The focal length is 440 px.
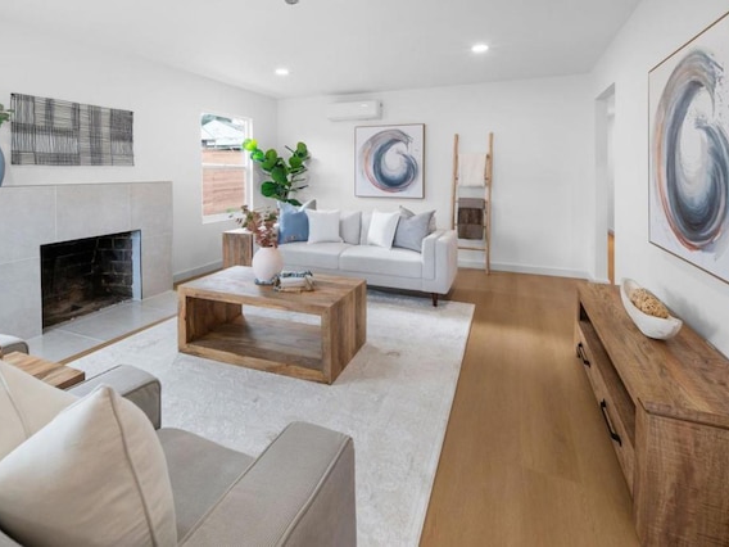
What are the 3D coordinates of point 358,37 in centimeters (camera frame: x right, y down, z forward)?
(-5, -203, 380)

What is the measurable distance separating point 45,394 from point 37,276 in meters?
3.20

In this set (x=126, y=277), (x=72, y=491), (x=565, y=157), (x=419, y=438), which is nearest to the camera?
(x=72, y=491)

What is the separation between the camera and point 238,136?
617 cm

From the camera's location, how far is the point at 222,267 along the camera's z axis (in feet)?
18.8

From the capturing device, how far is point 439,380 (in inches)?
107

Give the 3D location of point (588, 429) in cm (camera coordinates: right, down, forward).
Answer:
(111, 77, 220)

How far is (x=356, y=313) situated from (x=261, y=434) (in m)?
1.18

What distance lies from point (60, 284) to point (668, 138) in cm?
475

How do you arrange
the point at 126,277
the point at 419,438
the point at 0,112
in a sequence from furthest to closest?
the point at 126,277 → the point at 0,112 → the point at 419,438

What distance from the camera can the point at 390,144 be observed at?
6.10m

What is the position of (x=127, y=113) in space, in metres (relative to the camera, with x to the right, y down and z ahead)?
(-2.34, -1.57, 4.30)

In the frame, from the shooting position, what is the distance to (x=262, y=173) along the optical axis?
6.68m

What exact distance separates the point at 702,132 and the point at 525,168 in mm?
3735

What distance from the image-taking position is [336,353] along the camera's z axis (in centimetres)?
275

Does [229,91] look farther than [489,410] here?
Yes

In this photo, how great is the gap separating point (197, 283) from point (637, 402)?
2702 millimetres

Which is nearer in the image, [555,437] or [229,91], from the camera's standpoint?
[555,437]

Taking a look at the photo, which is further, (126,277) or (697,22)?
(126,277)

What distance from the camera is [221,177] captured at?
5.95 metres

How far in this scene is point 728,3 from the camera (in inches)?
71.2

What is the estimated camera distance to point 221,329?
3337mm

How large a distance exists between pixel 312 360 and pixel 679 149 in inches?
91.0
